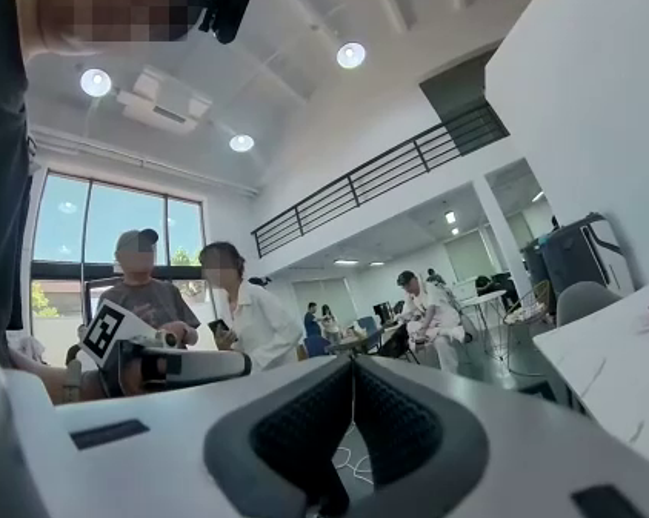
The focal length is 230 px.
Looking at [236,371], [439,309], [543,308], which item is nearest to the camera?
[236,371]

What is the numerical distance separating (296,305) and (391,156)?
459.1cm

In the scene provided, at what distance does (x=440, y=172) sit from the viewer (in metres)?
3.438

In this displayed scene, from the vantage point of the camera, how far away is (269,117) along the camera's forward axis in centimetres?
508.4

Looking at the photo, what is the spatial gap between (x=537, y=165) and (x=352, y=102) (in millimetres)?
3929

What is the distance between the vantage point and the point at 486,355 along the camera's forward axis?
2.132m

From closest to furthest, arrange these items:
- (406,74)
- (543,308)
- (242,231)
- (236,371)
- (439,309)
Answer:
(236,371) < (543,308) < (439,309) < (406,74) < (242,231)

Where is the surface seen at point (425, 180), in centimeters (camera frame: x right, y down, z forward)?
(171.9, -135.7, 360.1)

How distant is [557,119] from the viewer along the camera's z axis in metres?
1.380

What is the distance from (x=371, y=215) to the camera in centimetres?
419.0

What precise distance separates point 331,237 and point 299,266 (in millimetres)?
1610

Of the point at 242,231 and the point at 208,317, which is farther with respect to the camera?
the point at 242,231

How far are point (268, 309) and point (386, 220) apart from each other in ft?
11.185

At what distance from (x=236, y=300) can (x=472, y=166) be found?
3839 millimetres

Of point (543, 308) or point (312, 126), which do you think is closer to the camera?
point (543, 308)

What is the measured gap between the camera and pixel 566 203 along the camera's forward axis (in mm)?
1910

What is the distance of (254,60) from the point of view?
352.2 centimetres

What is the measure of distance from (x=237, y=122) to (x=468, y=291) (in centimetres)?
786.6

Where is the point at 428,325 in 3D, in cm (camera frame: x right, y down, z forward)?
(95.3, 63.1, 198.3)

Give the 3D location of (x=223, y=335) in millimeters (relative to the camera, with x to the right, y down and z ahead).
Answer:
(-523, 396, 1145)

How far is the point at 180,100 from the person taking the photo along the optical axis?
344.6 centimetres

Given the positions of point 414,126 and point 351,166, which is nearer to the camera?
point 414,126

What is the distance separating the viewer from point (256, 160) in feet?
19.395
